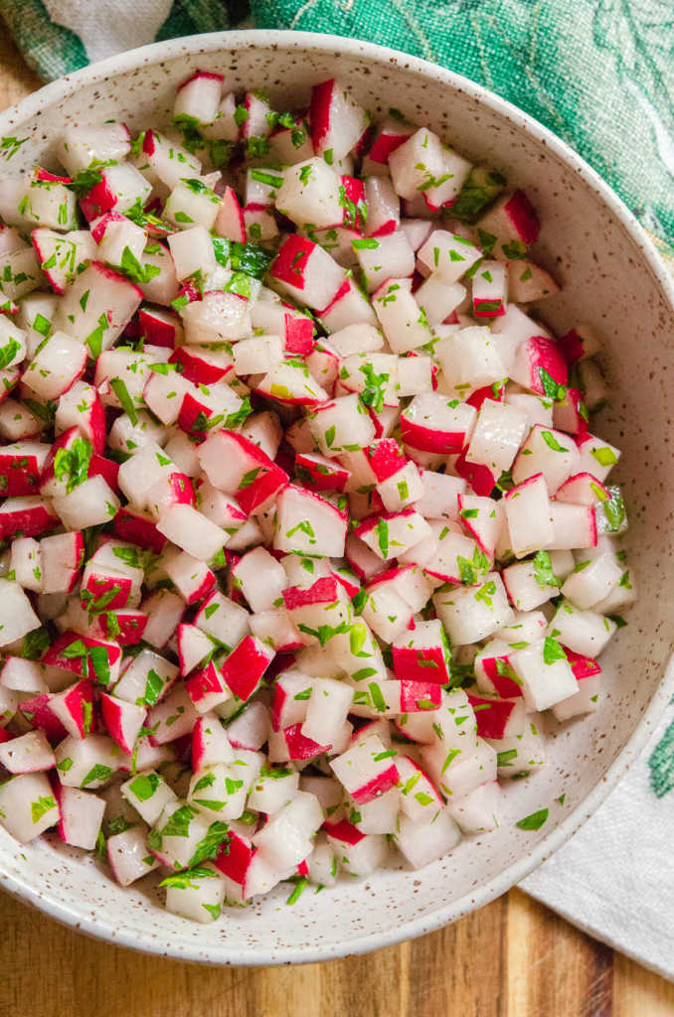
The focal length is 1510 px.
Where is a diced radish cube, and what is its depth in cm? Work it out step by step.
Position in the image: (529, 515)
Edges: (522, 557), (531, 476)
Size in pixels = √((531 − 522)² + (557 − 476)²) = 81 px
Real size ≈ 1.5 cm
Distance = focal length × real size ÷ size in pixels = 1510 × 1.5 ÷ 81 = 28.0 cm
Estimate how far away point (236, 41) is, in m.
0.264
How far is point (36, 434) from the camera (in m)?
0.268
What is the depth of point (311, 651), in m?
0.273
